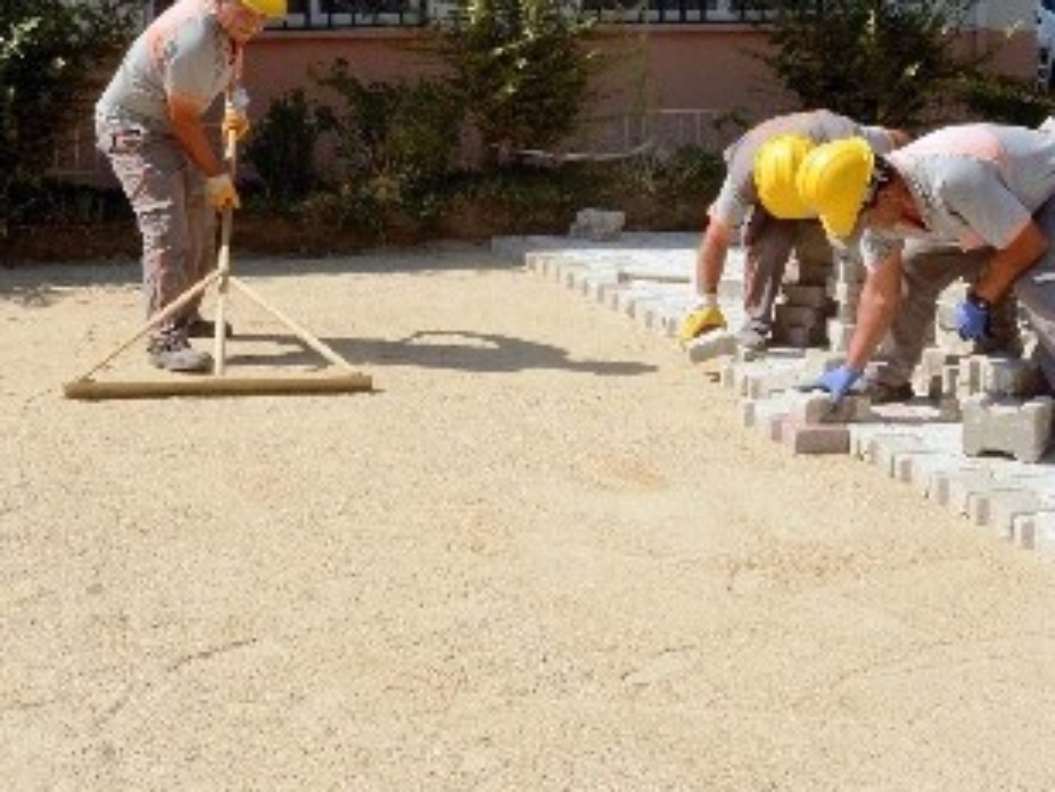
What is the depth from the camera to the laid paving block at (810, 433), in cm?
782.4
